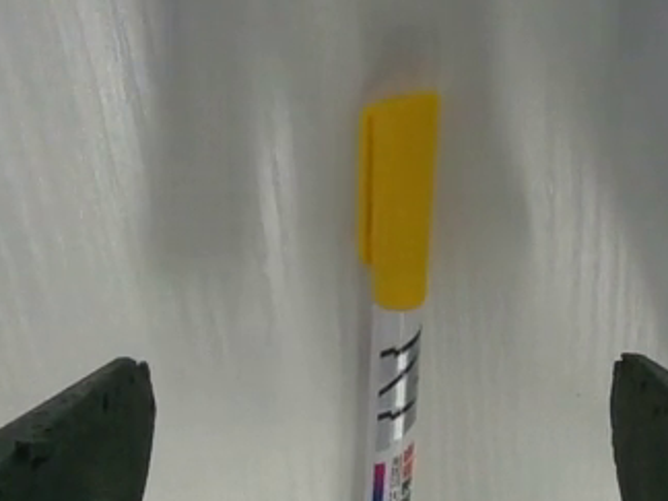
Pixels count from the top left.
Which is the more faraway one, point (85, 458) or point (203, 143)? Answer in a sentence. Between point (85, 458) and point (203, 143), the object deeper in the scene is point (203, 143).
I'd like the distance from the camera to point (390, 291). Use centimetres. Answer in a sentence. The image puts point (390, 291) at a depth of 17 centimetres.
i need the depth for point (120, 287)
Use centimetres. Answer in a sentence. Relative to the camera, point (120, 287) sits at a depth of 18 centimetres.
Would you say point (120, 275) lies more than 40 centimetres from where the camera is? nope
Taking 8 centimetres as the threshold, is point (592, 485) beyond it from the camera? yep
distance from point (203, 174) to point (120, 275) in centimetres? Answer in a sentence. The straight-line distance between point (203, 174) and point (120, 275) is 3 centimetres.
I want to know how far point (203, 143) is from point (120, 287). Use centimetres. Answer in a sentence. The real-world distance between point (203, 143) and point (120, 287) is approximately 4 centimetres.
